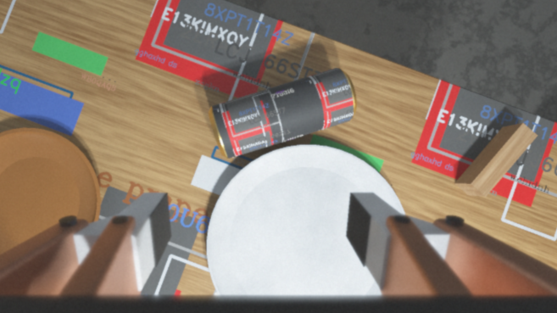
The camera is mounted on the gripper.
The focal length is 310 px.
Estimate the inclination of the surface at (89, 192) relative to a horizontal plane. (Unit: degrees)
roughly 25°
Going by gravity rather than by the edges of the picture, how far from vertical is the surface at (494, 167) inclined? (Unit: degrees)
roughly 90°
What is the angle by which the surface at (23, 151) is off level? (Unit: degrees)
roughly 20°
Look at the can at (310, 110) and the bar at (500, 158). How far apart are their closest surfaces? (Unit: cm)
roughly 13.3cm
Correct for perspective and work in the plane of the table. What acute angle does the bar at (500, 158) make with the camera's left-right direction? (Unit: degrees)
roughly 49°
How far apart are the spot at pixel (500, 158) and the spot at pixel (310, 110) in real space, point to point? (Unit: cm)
roughly 19.8cm
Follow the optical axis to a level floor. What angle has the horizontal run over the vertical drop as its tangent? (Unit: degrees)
roughly 6°
